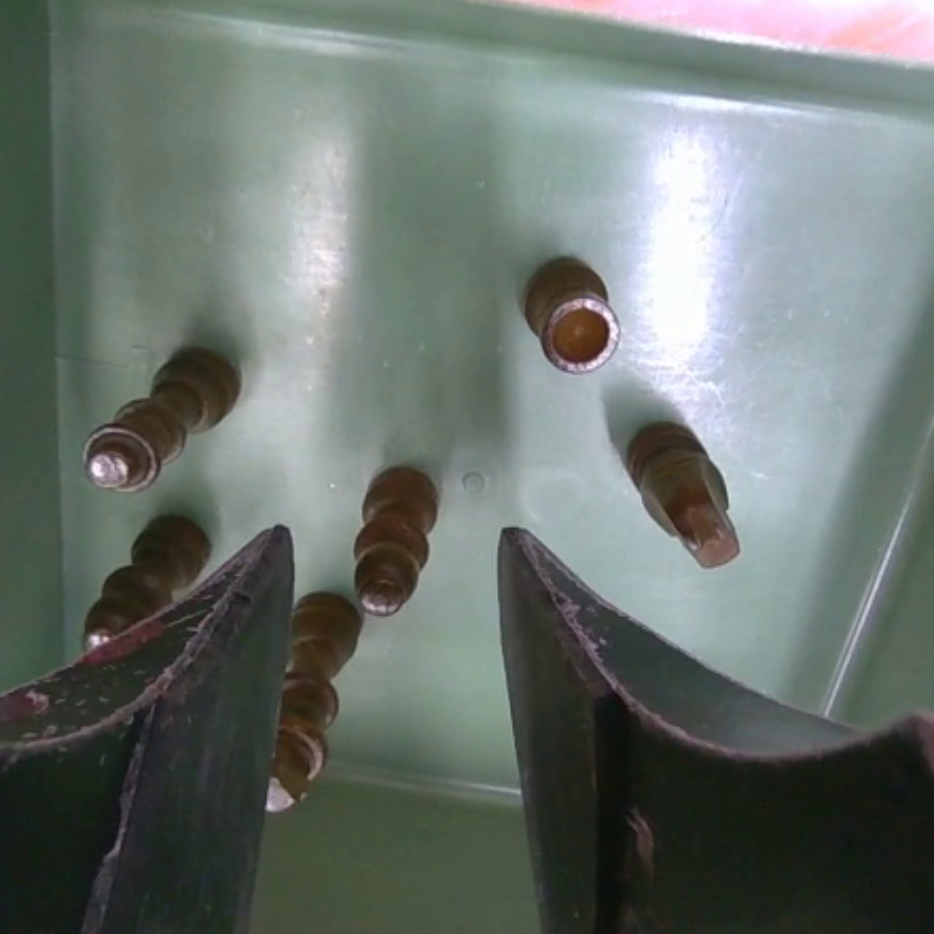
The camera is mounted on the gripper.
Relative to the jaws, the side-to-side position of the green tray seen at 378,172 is 0.4 centimeters left.
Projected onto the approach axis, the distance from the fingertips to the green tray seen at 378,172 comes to 6.4 centimeters.
